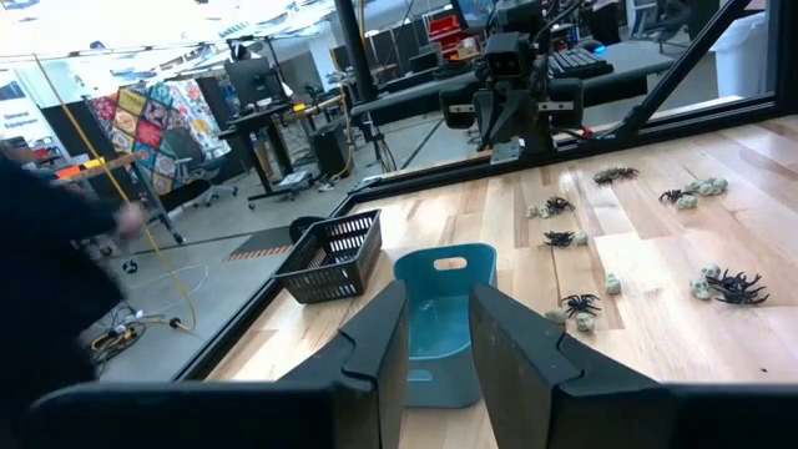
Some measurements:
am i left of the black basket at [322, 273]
No
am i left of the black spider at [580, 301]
Yes
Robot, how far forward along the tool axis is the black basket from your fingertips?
Roughly 12.6 in.
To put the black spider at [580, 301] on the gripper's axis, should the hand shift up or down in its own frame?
Down.
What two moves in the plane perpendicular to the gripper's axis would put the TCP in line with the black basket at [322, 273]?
4.1 in left, 6.0 in down.
